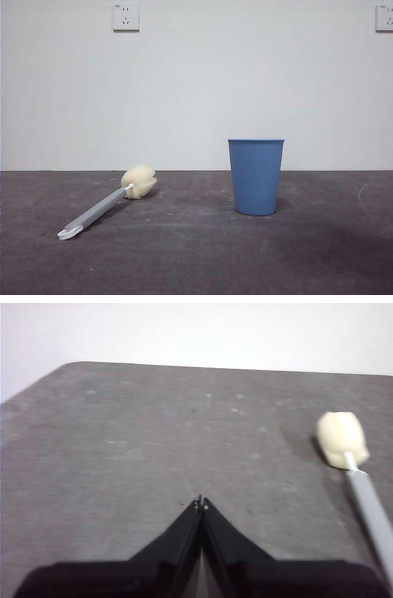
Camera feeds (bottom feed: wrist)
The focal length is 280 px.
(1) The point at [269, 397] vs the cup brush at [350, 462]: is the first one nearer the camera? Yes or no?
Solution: No.
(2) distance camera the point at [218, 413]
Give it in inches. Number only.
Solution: 19.6
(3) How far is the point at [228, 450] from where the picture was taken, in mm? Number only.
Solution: 396
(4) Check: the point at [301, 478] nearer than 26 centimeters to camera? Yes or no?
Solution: No.
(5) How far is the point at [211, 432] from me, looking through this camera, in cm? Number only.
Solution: 43.9
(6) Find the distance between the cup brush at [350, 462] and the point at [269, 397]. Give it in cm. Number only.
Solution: 26.2
